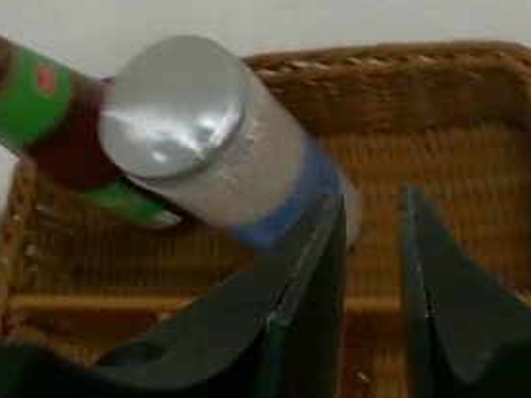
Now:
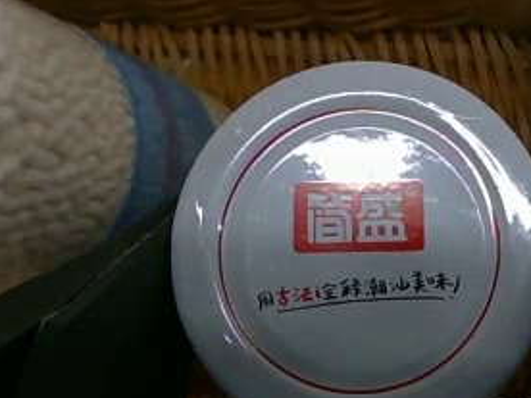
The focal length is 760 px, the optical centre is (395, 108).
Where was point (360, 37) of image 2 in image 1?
[419, 131]
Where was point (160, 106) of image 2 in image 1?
[314, 143]
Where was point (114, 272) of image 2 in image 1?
on the gripper
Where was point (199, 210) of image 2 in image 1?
moved
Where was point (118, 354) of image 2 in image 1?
on the gripper
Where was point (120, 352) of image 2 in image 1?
on the gripper
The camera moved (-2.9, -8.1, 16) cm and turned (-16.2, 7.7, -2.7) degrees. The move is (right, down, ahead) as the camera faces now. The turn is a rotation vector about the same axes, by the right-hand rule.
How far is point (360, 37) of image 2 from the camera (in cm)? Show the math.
Match in image 1: (419, 131)
Lens distortion: small
Without the rotation = (419, 131) rotated by (16.2, -7.7, 2.7) degrees = (319, -90)
Disparity in y = -90 - 37 = -127 px
Pixels from centre = -90 - 108 = -198 px
Depth = (focal length * move down - pixels from centre * move ahead) / disparity = (760 * (-8.1) - (-198) * 16) / (-127) = (-6156 - (-3168)) / (-127) = -2988 / (-127) = 23.5 cm
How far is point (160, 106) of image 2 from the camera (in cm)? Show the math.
Match in image 1: (314, 143)
Lens distortion: small
Without the rotation = (314, 143) rotated by (16.2, -7.7, 2.7) degrees = (208, -84)
Disparity in y = -84 - 106 = -190 px
Pixels from centre = -84 - 108 = -192 px
Depth = (focal length * move down - pixels from centre * move ahead) / disparity = (760 * (-8.1) - (-192) * 16) / (-190) = (-6156 - (-3072)) / (-190) = -3084 / (-190) = 16.2 cm
